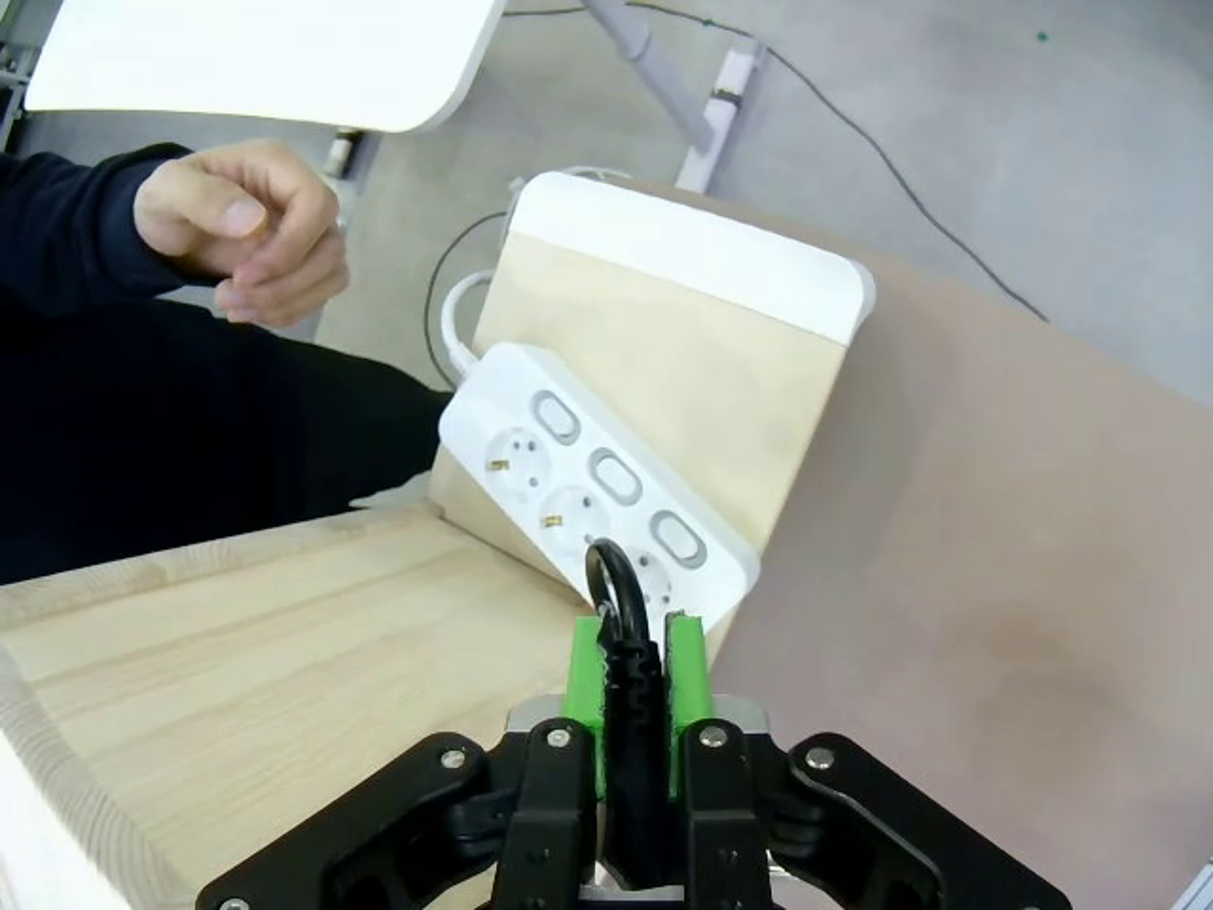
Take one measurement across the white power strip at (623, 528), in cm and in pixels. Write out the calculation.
Real size ≈ 17.8 cm
Endpoints: (466, 376), (717, 619)
Size in the image = √((717 - 466)² + (619 - 376)²) = 349 px
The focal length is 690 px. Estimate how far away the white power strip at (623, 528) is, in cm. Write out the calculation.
Distance = focal length · real size / size in the image = 690 · 17.8 / 349 = 35.2 cm
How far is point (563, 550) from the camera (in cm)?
35.1
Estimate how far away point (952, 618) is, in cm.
35.4
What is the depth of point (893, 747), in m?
0.370
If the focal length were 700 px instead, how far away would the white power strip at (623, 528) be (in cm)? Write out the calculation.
Distance = focal length · real size / size in the image = 700 · 17.8 / 349 = 35.7 cm
